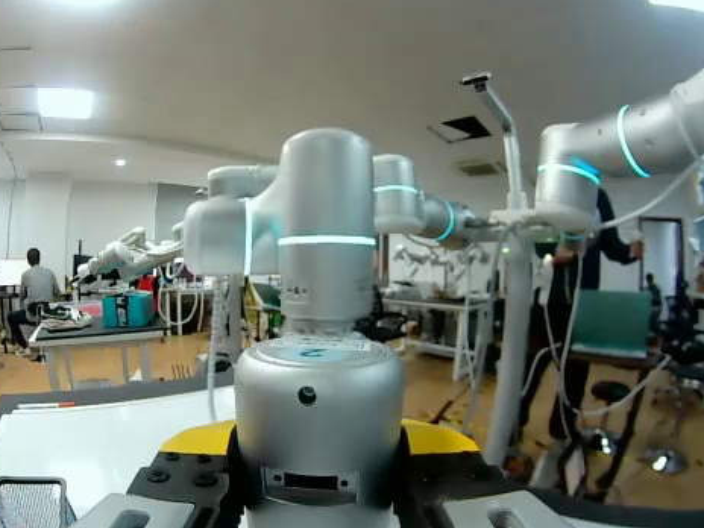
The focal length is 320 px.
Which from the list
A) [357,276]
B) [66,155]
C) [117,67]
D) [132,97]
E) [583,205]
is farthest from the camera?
[66,155]

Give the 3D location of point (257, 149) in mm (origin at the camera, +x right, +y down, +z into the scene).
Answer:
(-1206, -1513, 3878)

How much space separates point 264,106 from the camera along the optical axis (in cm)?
282.3

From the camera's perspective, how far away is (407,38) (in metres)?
1.838

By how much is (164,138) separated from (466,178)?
4.288 metres

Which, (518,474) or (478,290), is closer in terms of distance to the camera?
(518,474)

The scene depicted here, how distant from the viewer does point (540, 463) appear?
0.909 meters

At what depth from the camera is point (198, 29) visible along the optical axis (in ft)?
5.160

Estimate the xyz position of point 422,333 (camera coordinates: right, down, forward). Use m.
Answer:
(0.912, 0.872, 3.985)

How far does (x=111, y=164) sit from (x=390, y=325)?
4.241m

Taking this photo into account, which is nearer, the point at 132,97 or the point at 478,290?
the point at 132,97

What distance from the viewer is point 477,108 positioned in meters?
2.702

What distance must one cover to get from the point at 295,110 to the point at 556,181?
117.51 inches

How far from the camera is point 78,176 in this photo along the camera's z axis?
326.6 centimetres

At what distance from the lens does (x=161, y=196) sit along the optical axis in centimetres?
427.1

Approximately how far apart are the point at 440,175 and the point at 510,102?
231.1 centimetres

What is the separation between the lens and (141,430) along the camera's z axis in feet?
1.312
